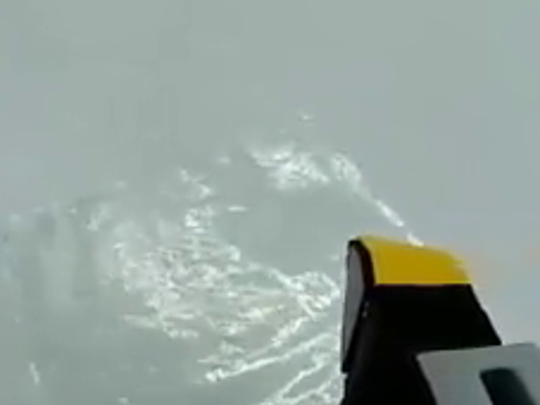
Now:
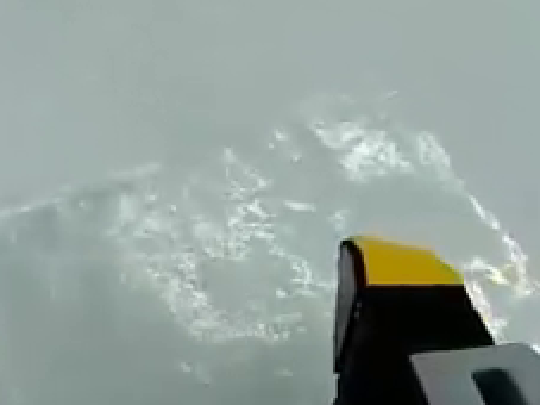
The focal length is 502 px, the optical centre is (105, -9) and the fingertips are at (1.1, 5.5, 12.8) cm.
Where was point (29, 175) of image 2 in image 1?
[32, 189]
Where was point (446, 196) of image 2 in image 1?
[357, 204]
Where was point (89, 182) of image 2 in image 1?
[82, 194]
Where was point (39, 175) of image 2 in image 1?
[40, 189]
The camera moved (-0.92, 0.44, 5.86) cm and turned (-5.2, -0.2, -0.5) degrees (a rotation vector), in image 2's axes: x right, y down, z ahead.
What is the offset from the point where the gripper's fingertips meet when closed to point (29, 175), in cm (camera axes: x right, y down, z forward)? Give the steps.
Match in image 1: (32, 189)
Lens distortion: too large to triangulate
Estimated depth ~ 18.8 cm
Right of the camera ~ -3.0 cm
Down from the camera ~ 7.3 cm
From the fingertips = (right, down, depth) - fingertips = (-3.0, 7.3, 18.8) - (1.1, 5.5, 12.8) = (-4.1, 1.8, 6.0) cm
Between the fingers? no
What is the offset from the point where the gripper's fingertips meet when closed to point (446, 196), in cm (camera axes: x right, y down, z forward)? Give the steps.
Match in image 1: (357, 204)
Lens distortion: too large to triangulate
Estimated depth ~ 13.8 cm
Right of the camera ~ 12.2 cm
Down from the camera ~ 7.3 cm
From the fingertips = (right, down, depth) - fingertips = (12.2, 7.3, 13.8) - (1.1, 5.5, 12.8) = (11.1, 1.8, 1.0) cm
Between the fingers? no
